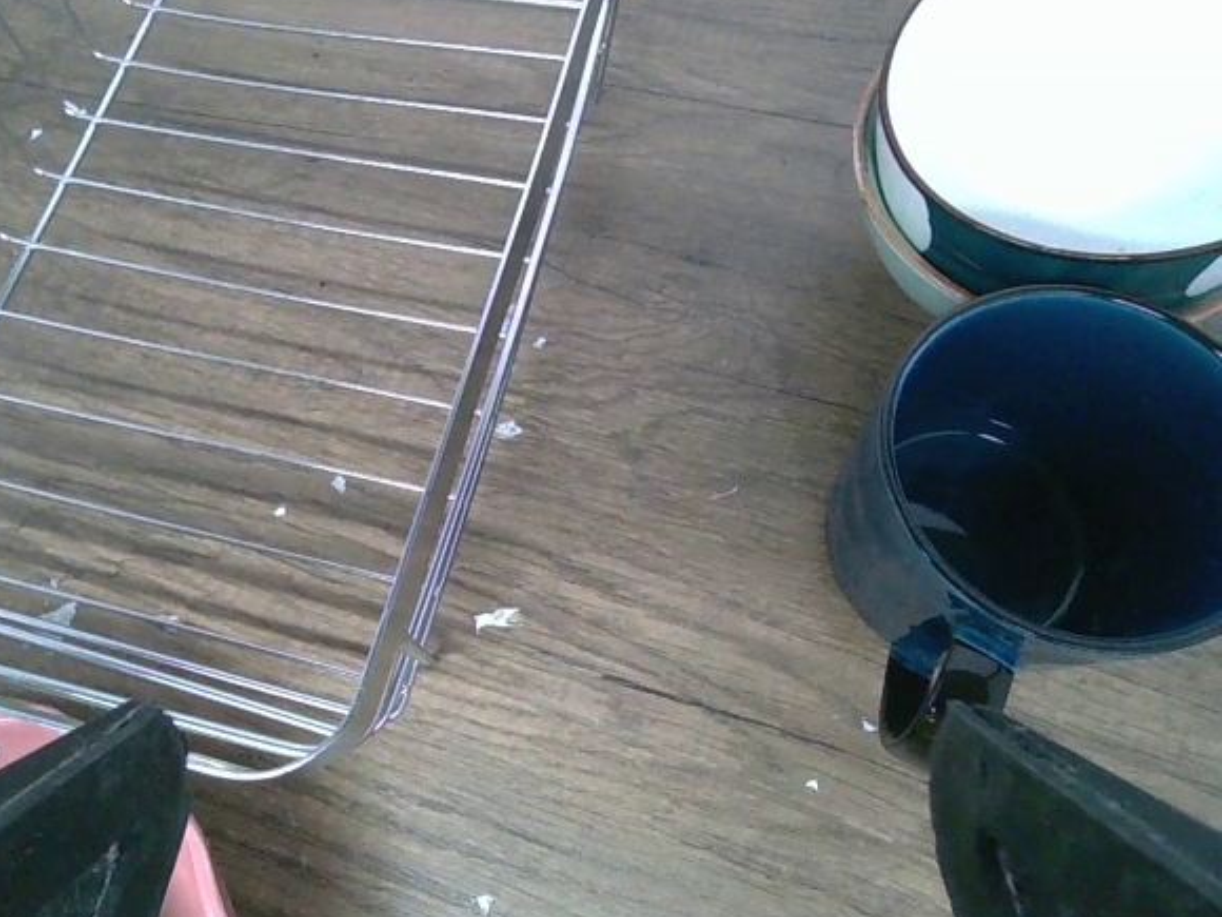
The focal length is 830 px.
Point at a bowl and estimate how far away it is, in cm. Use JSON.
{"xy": [1050, 131], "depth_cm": 21.5}
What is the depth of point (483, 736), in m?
0.260
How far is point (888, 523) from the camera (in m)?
0.194
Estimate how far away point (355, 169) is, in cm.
34.2
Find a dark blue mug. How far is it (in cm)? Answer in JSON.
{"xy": [1027, 498], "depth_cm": 25.9}
